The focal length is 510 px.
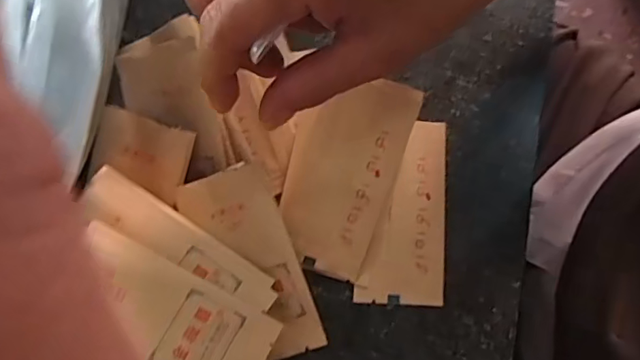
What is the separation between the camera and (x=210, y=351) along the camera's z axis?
0.257 m

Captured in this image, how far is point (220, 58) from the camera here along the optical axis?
0.647 ft

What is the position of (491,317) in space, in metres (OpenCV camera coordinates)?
(0.099, 0.079, 0.297)

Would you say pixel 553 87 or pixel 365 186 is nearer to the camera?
pixel 365 186

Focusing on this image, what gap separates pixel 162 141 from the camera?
0.915ft

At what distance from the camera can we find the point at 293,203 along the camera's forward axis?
29.0 cm

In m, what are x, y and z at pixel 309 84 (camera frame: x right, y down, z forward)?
(-0.004, -0.039, 0.212)

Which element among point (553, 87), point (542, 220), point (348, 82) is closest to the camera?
point (348, 82)

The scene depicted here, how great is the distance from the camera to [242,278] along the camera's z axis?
270mm

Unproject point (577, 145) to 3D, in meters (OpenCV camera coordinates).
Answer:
(0.201, -0.027, 0.405)

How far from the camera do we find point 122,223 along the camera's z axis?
0.255 m

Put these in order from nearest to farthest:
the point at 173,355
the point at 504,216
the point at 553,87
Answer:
1. the point at 173,355
2. the point at 504,216
3. the point at 553,87

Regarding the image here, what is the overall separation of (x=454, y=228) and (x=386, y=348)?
8.1 centimetres

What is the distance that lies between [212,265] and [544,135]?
0.291 meters

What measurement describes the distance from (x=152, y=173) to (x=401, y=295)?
156 mm

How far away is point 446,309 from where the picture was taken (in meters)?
0.298

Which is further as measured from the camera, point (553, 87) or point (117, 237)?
point (553, 87)

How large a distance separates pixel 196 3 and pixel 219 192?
0.103m

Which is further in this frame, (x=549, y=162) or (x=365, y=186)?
(x=549, y=162)

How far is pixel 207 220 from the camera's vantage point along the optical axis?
279 millimetres

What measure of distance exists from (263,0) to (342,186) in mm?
130

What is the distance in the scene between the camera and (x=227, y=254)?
0.892ft

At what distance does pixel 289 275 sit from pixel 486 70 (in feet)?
0.608
